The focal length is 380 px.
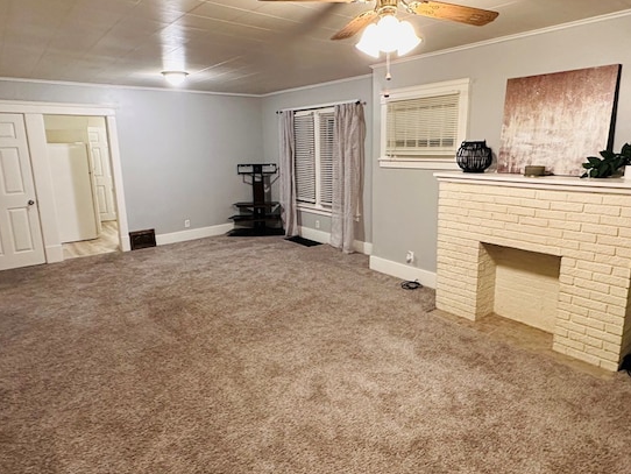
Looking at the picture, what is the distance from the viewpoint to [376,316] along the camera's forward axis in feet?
11.6

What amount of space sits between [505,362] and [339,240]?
10.6 ft

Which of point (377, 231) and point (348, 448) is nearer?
point (348, 448)

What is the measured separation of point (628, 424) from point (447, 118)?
2.81 m

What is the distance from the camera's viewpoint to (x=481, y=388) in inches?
98.0

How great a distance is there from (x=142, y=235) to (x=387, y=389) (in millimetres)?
4841

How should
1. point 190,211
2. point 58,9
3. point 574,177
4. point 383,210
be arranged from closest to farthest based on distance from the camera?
point 58,9 → point 574,177 → point 383,210 → point 190,211

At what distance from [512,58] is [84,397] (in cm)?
412

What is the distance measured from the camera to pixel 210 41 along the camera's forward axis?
3.18m

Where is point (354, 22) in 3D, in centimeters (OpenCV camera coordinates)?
(21, -116, 203)

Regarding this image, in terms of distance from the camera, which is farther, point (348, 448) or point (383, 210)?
point (383, 210)

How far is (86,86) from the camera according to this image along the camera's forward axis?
17.2 feet

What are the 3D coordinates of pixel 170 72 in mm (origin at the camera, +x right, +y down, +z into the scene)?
(-1681, -1912, 4401)

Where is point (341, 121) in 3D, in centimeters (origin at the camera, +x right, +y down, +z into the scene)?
(37, -161, 527)

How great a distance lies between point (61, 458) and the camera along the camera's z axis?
203cm

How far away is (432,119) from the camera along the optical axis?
3910mm

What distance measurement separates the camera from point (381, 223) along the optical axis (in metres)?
4.65

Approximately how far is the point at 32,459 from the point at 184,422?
0.74m

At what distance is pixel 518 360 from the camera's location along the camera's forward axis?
9.17 feet

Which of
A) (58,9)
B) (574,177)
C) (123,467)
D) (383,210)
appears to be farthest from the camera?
(383,210)

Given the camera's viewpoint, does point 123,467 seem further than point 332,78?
No

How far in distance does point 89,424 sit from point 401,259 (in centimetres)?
331

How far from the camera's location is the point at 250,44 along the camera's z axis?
331 cm
